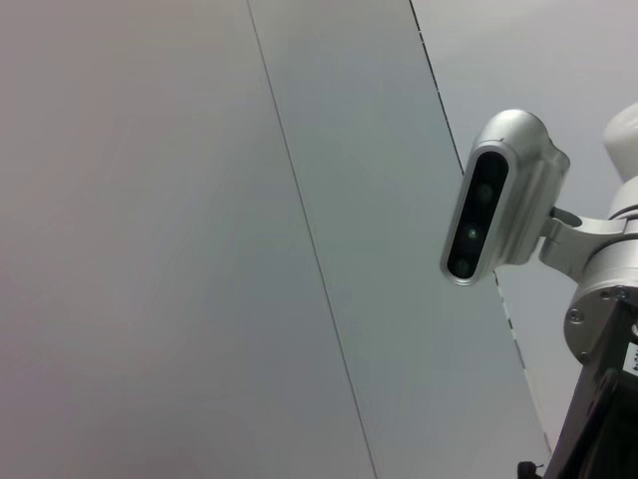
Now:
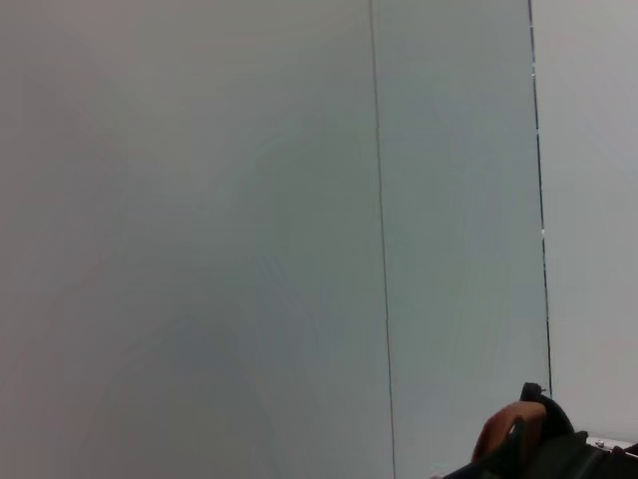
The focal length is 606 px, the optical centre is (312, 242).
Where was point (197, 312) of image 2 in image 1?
[150, 463]
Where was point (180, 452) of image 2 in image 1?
out of view
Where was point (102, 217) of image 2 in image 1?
[28, 388]
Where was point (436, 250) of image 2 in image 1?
[393, 330]
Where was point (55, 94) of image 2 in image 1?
out of view
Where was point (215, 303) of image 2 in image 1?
[168, 448]
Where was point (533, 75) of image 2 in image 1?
[450, 139]
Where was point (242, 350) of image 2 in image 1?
out of view
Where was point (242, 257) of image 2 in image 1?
[189, 391]
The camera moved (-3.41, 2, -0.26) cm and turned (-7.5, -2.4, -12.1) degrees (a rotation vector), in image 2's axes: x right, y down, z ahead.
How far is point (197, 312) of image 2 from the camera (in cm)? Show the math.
Match in image 1: (150, 463)
Lens distortion: small
With the camera's turn undone = (150, 463) rotated by (7.5, 2.4, 12.1) degrees = (149, 341)
Shift in x = 149 - 197 = -48 px
Pixels from centre = 149 - 312 = -163 px
Depth = (focal length * move right - pixels from centre * move ahead) / shift = (606 * (-3.41) - (-163) * (-0.26)) / (-48) = (-2066.46 - 42.38) / (-48) = -2108.84 / (-48) = 43.9 cm
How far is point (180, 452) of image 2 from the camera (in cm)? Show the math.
Match in image 1: out of view, so can't triangulate
Estimated depth: about 44.1 cm
